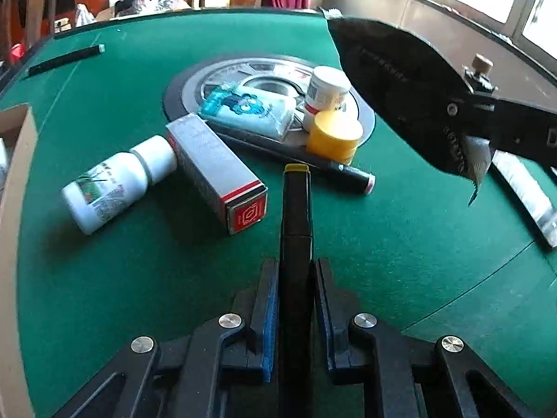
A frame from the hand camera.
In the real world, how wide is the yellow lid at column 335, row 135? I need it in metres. 0.037
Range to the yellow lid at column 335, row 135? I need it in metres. 0.207
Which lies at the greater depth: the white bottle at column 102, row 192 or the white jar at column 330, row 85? white jar
